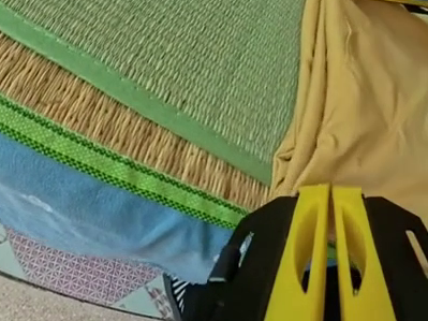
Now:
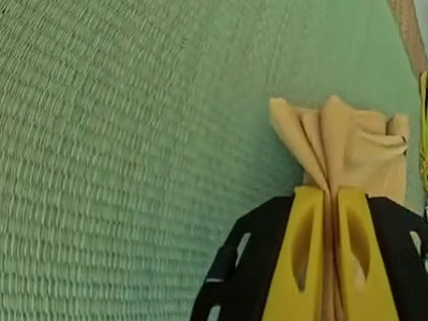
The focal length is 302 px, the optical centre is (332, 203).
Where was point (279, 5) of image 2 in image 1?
out of view
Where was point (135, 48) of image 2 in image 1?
out of view
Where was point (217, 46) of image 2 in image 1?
out of view
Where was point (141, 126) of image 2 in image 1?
out of view
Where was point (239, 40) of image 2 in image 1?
out of view
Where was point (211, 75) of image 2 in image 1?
out of view
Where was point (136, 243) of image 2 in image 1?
out of view
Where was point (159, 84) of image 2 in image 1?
out of view
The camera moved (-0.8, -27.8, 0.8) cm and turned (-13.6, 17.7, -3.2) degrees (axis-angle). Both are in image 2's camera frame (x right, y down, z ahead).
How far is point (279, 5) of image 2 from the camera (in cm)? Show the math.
Same point in image 1: out of view, so can't triangulate
Depth by eye ≈ 27.4 cm
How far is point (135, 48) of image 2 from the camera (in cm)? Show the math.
Same point in image 1: out of view, so can't triangulate
Depth by eye ≈ 14.7 cm
